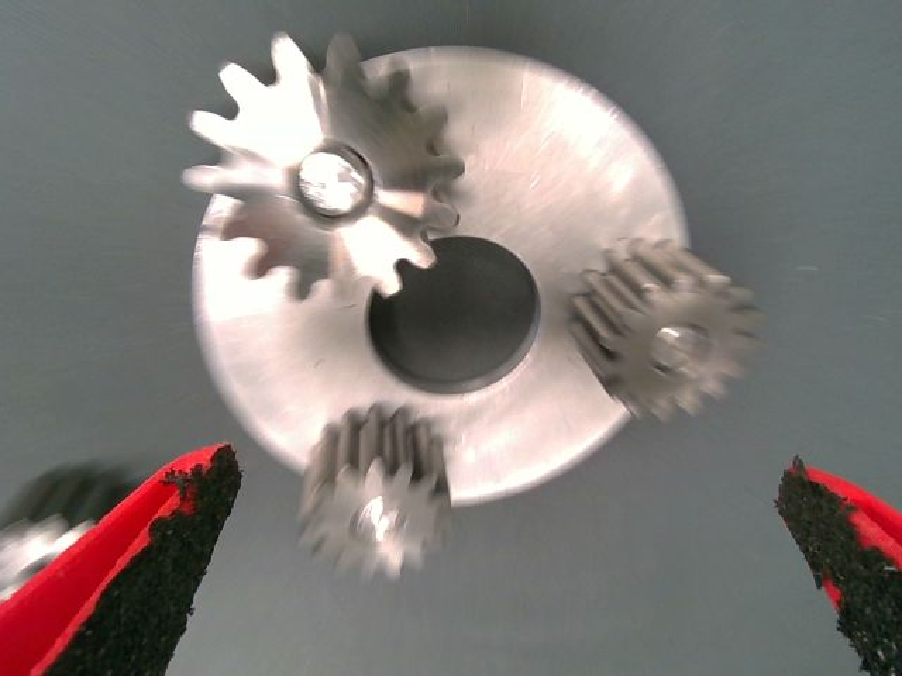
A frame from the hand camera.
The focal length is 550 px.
Question: Using only one horizontal arrow key, which one, right or left, walks a crosshair from the small fine-toothed silver gear @ [665, 324] onto the coarse-toothed gear @ [333, 168]?
Answer: left

Question: If someone meant to list the coarse-toothed gear @ [333, 168] and the small fine-toothed silver gear @ [665, 324] from right to left but mistakenly went left to right, which would they name first, the coarse-toothed gear @ [333, 168] or the small fine-toothed silver gear @ [665, 324]?
Answer: the coarse-toothed gear

